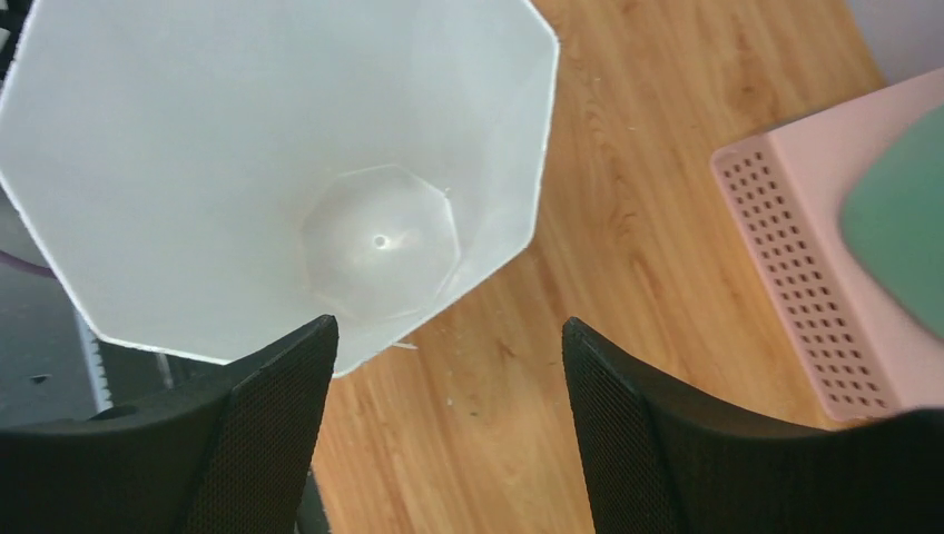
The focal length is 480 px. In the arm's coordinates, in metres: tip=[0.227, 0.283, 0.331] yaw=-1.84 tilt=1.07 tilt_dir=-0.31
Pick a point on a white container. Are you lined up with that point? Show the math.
White container: pixel (273, 155)
Where the gripper would land, going straight down: (440, 349)
Error right in the picture ≈ -0.126 m
Error up in the picture ≈ 0.138 m
Picture right, in the arm's axes = (cos(yaw), sin(yaw)) = (cos(-1.84), sin(-1.84)) = (-0.266, -0.964)
Picture up, in the arm's axes = (-sin(yaw), cos(yaw)) = (0.964, -0.266)
Move = error right × picture right + error up × picture up = -0.126 × (-0.266, -0.964) + 0.138 × (0.964, -0.266) = (0.167, 0.085) m
Goal = tip + move = (0.227, 0.283) + (0.167, 0.085) = (0.394, 0.368) m
Length of the move = √(0.167² + 0.085²) = 0.187 m
Lined up (within 0.02 m)? 0.187 ≥ 0.02, so no
